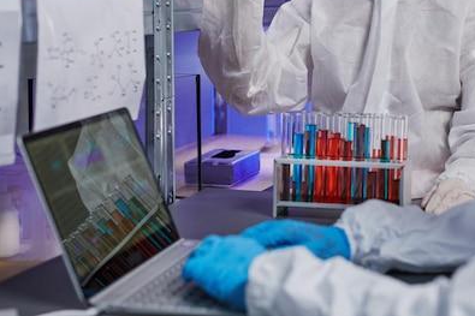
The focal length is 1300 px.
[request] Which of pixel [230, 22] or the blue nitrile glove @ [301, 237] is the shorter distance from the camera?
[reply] the blue nitrile glove @ [301, 237]
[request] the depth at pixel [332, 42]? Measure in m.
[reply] 2.60 m
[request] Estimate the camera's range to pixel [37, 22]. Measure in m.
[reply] 1.86 m
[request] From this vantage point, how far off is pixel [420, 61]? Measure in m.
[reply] 2.53 m
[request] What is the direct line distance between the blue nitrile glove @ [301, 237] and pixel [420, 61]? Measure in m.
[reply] 0.76 m
